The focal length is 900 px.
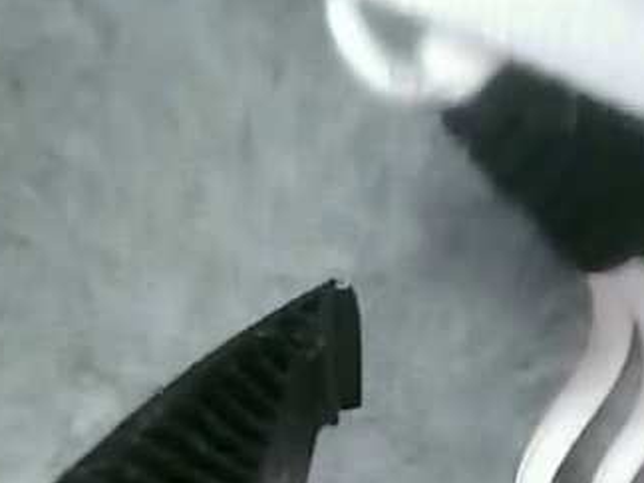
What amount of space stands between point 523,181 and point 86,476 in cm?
6.4

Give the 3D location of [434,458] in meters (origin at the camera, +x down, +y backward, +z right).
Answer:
(0.039, -0.166, 0.020)

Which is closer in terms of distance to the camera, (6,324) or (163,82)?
(163,82)

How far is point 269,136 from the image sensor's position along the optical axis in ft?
0.411

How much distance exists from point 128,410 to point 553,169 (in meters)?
0.093

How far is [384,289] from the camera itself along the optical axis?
0.461ft

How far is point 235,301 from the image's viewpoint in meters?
0.148

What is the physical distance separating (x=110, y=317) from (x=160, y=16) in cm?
5.8

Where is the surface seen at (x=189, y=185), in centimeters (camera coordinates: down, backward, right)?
(-0.8, -13.3, -1.9)

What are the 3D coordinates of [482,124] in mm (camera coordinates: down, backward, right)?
(-15, -116, 21)

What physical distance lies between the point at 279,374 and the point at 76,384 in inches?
2.62

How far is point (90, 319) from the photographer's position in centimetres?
15.4

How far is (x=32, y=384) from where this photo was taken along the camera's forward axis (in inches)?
6.59

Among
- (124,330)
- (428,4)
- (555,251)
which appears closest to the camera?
(428,4)

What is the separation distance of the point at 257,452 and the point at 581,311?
0.059 meters

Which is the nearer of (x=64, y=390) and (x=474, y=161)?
(x=474, y=161)

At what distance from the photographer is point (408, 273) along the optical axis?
5.42 inches

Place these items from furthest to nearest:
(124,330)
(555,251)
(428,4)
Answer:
(124,330), (555,251), (428,4)

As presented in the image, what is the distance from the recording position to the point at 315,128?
0.123 meters

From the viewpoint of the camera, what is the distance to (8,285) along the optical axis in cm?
15.2

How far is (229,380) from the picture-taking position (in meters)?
0.111
